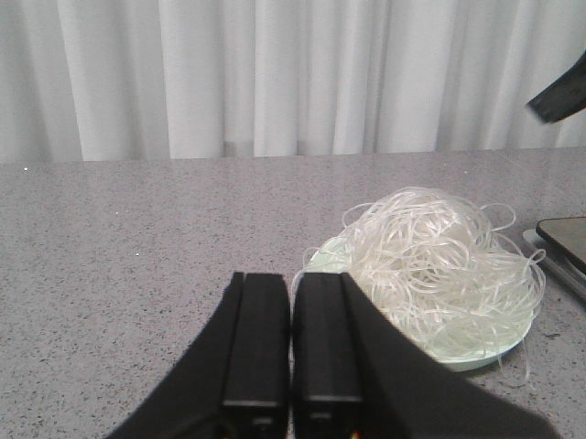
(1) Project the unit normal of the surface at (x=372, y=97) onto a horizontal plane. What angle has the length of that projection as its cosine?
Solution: 2°
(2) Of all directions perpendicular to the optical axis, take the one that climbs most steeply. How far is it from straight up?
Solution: 28°
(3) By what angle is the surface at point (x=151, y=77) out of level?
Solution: 87°
